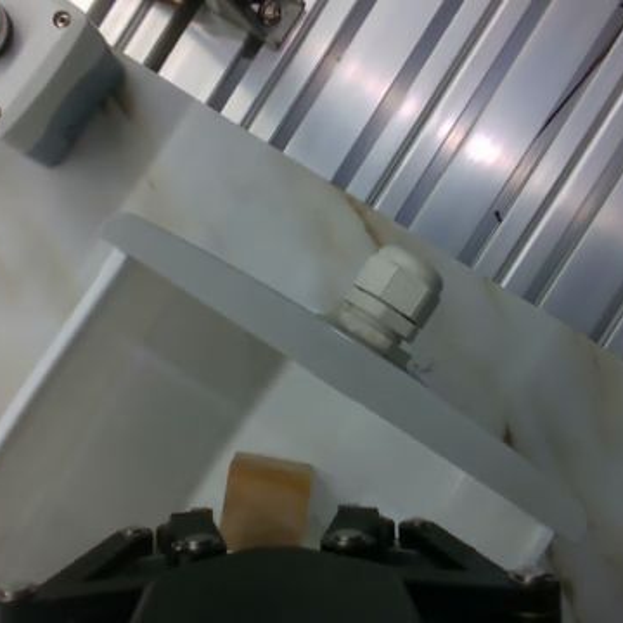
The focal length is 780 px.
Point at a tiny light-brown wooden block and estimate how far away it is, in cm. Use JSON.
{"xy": [265, 518], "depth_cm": 27.7}
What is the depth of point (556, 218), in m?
0.415
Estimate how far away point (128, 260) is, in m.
0.232
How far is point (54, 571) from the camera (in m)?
0.310
